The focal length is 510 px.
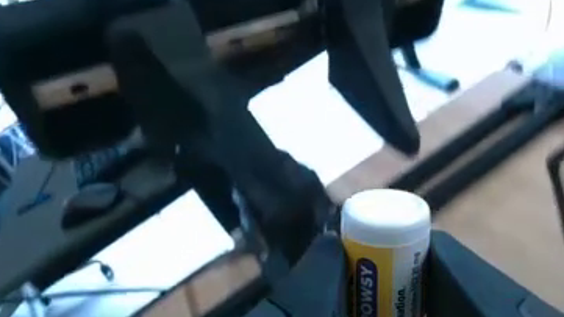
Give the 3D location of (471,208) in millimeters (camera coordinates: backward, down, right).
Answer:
(-566, 58, 220)

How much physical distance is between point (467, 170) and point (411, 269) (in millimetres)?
555

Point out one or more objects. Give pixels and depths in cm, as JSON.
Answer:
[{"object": "slim white bottle", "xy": [383, 316], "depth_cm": 9.0}]

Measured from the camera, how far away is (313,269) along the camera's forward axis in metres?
0.085

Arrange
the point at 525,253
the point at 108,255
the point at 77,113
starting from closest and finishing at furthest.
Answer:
1. the point at 77,113
2. the point at 525,253
3. the point at 108,255

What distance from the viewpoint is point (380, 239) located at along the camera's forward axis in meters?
0.088

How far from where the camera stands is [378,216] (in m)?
0.091

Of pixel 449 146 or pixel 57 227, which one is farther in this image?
pixel 57 227

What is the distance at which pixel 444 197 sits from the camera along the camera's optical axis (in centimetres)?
59.1

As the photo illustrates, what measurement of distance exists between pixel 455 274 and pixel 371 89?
0.108m

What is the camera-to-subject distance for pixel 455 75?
2.442 metres

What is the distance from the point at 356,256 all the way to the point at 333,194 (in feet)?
2.034

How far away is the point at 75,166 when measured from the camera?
3.600 feet

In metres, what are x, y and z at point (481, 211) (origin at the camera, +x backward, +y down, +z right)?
(-0.552, 0.060, 0.228)

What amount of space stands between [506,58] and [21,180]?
209.1 cm

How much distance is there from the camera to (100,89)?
0.200 meters

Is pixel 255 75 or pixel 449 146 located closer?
pixel 255 75

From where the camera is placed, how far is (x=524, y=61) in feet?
7.395
